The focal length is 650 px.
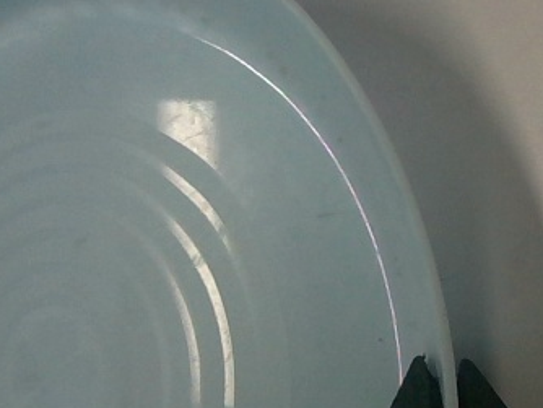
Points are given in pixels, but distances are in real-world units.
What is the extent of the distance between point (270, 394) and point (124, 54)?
7.3cm

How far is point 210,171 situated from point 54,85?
4.5cm

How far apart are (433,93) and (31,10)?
3.50 inches

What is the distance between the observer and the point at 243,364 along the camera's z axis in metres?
0.113

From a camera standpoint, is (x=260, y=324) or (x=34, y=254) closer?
(x=260, y=324)

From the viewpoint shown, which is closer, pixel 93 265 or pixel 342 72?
pixel 342 72

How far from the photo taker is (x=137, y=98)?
0.439 feet

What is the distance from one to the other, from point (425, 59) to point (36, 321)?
0.093 metres

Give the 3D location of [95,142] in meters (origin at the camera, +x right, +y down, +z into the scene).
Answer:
(-0.034, -0.012, 0.138)

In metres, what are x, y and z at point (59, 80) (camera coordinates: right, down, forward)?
(-0.043, -0.025, 0.145)

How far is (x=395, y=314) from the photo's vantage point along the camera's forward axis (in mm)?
98

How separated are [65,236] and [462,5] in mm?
88

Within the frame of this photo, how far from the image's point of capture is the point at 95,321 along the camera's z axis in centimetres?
13.1

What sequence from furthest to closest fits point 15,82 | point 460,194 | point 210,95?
point 15,82 → point 210,95 → point 460,194

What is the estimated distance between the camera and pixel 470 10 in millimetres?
105

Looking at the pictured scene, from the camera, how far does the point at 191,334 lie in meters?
0.119

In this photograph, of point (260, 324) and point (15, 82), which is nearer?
point (260, 324)

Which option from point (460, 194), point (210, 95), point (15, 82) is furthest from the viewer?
point (15, 82)

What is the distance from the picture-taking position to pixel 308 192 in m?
0.111

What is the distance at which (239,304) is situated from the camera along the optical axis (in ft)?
0.376

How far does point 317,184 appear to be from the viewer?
110 mm

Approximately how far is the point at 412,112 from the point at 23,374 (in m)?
0.095

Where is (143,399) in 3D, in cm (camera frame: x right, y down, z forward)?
(-2.3, 3.6, 12.3)
